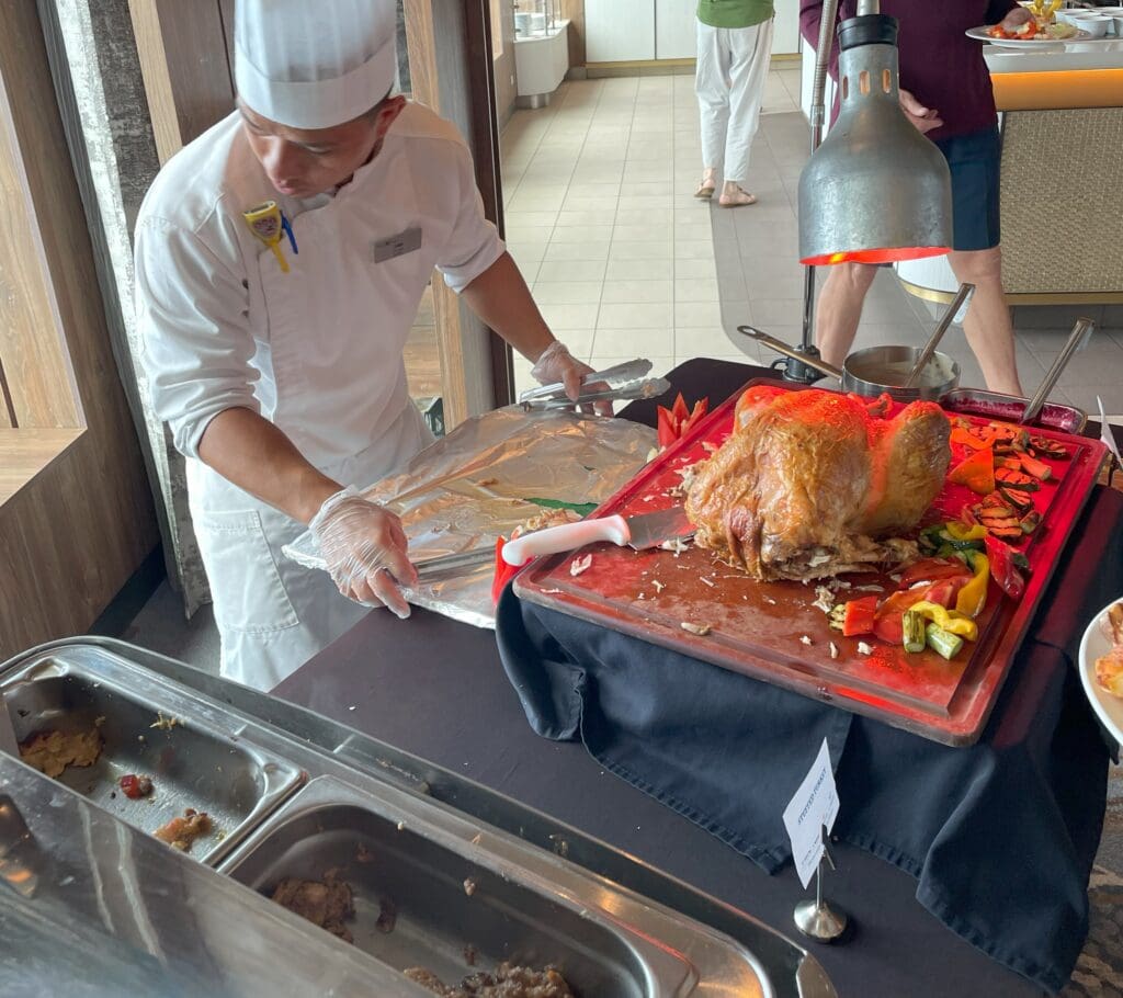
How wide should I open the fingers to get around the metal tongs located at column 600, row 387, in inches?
1.7 in
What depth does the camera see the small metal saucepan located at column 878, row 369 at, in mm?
1943 mm
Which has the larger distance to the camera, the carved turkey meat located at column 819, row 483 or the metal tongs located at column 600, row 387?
the metal tongs
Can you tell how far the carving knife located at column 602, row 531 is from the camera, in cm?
155.4 cm
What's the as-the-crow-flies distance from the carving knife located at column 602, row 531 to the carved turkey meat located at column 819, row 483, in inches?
9.0 in
